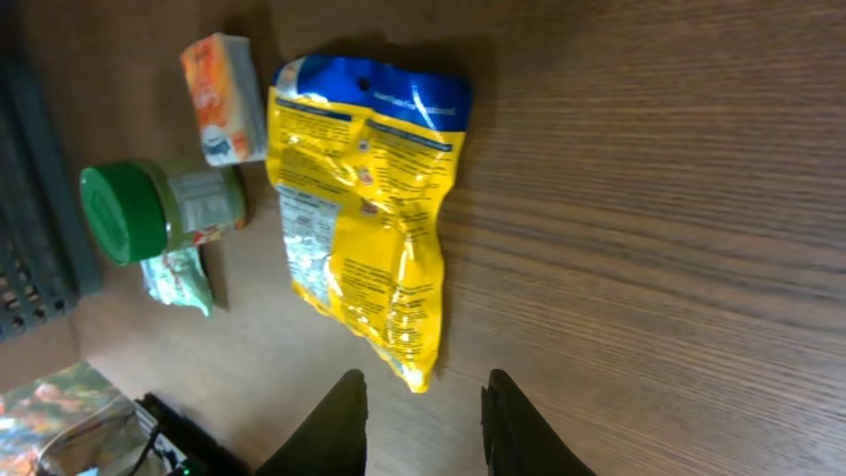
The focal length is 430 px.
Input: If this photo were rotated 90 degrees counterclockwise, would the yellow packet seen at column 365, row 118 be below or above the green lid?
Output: Above
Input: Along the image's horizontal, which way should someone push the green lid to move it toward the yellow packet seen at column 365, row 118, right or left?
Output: Right
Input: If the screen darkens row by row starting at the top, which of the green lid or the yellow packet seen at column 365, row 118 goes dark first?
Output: The yellow packet
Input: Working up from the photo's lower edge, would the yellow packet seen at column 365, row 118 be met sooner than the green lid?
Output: No
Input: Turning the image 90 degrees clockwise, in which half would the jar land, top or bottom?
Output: Top
